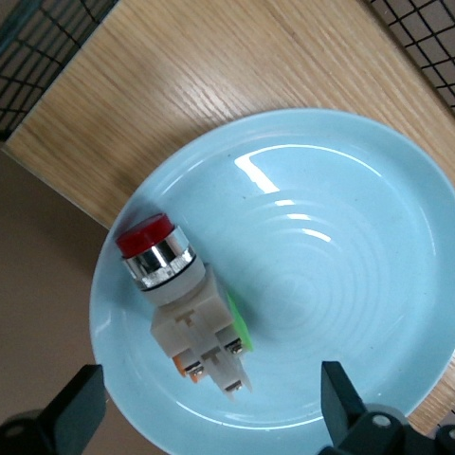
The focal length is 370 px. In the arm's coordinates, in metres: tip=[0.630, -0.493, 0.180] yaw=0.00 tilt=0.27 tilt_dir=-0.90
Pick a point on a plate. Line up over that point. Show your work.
Plate: at (328, 223)
Spot straight below the gripper: (214, 370)
Error right in the picture ≈ 0.061 m
Error up in the picture ≈ 0.058 m
Picture right, in the arm's axes = (cos(yaw), sin(yaw)) = (cos(0.00), sin(0.00)) = (1.000, 0.000)
Picture up, in the arm's axes = (-sin(yaw), cos(yaw)) = (0.000, 1.000)
Move = error right × picture right + error up × picture up = 0.061 × (1.000, 0.000) + 0.058 × (0.000, 1.000) = (0.061, 0.058) m
Target = tip + move = (0.630, -0.493) + (0.061, 0.058) = (0.691, -0.435) m
Length of the move = √(0.061² + 0.058²) = 0.084 m
Lined up before moving (within 0.02 m)? 0.084 ≥ 0.02, so no
